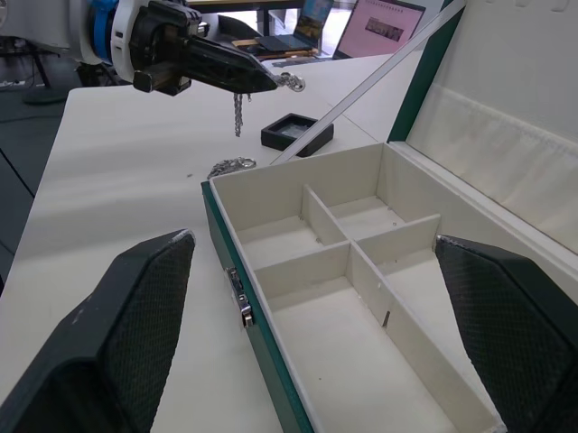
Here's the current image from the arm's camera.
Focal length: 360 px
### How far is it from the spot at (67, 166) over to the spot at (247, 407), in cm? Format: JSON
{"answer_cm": 35.9}

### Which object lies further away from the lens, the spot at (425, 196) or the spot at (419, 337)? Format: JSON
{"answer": "spot at (425, 196)"}

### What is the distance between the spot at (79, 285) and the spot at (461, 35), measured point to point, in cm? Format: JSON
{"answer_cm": 35.3}

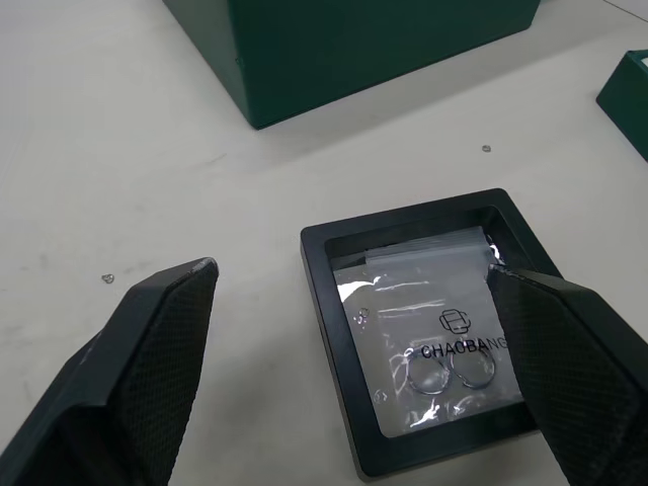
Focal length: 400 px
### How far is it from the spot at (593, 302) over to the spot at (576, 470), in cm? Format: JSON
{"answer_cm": 3.0}

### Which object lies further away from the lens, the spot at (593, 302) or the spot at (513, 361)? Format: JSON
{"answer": "spot at (513, 361)"}

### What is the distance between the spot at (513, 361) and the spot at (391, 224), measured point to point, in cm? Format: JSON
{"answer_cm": 5.0}

